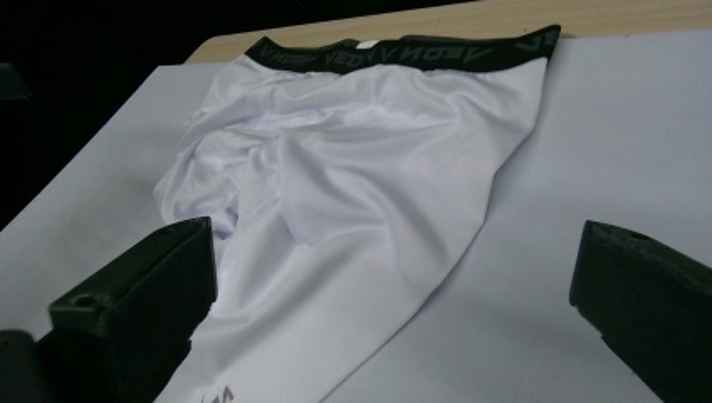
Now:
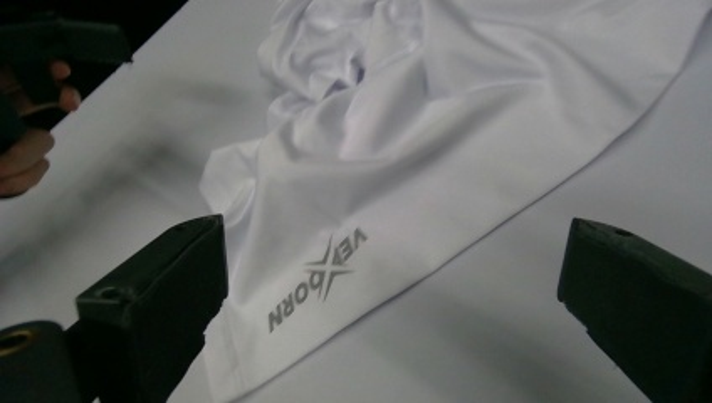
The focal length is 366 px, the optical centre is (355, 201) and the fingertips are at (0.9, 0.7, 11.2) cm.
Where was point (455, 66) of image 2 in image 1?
[311, 216]
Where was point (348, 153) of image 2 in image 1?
[218, 310]
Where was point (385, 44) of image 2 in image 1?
[255, 193]
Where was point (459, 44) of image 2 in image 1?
[311, 197]
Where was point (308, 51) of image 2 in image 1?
[191, 198]
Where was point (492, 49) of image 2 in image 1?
[341, 199]
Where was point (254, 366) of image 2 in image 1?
out of view
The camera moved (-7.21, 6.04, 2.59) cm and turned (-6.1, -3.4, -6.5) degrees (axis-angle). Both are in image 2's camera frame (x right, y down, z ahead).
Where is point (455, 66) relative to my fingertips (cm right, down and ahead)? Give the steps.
In image 1: (311, 216)
Lens distortion: small
With the camera's turn undone = (311, 216) rotated by (6.1, 3.4, 6.5) degrees = (334, 173)
Shift in x = 334 - 455 = -121 px
Pixels from centre = 334 - 355 = -21 px
Depth = (focal length * move right - pixels from centre * move ahead) / shift = (366 * (-7.21) - (-21) * 2.59) / (-121) = (-2638.86 - (-54.39)) / (-121) = -2584.47 / (-121) = 21.4 cm
Right of the camera = (x - centre x) * depth / focal length = (455 - 355) * 21.4 / 366 = 5.8 cm
Down from the camera = (y - centre y) * depth / focal length = (66 - 201) * 21.4 / 366 = -7.9 cm
Offset = (right, down, depth) - fingertips = (5.8, -7.9, 21.4) - (0.9, 0.7, 11.2) = (4.9, -8.6, 10.2) cm
If I closed now, would that point be between the fingertips? no
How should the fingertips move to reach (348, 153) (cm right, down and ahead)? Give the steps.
In image 1: (218, 310)
Lens distortion: small
With the camera's turn undone = (218, 310) rotated by (6.1, 3.4, 6.5) degrees = (236, 253)
Shift in x = 236 - 348 = -112 px
Pixels from centre = 236 - 355 = -119 px
Depth = (focal length * move right - pixels from centre * move ahead) / shift = (366 * (-7.21) - (-119) * 2.59) / (-112) = (-2638.86 - (-308.21)) / (-112) = -2330.65 / (-112) = 20.8 cm
Right of the camera = (x - centre x) * depth / focal length = (348 - 355) * 20.8 / 366 = -0.4 cm
Down from the camera = (y - centre y) * depth / focal length = (153 - 201) * 20.8 / 366 = -2.7 cm
Offset = (right, down, depth) - fingertips = (-0.4, -2.7, 20.8) - (0.9, 0.7, 11.2) = (-1.3, -3.4, 9.6) cm
If I closed now, would that point be between the fingertips? no
